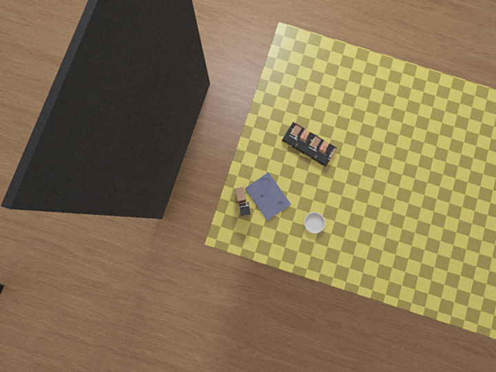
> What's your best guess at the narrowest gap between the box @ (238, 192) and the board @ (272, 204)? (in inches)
~0.3 inches.
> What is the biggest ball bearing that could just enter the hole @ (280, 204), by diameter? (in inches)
~1.0 inches.
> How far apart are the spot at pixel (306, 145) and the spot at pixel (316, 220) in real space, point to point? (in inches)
~10.4 inches.
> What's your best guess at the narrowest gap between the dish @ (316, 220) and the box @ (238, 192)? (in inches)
~8.2 inches.
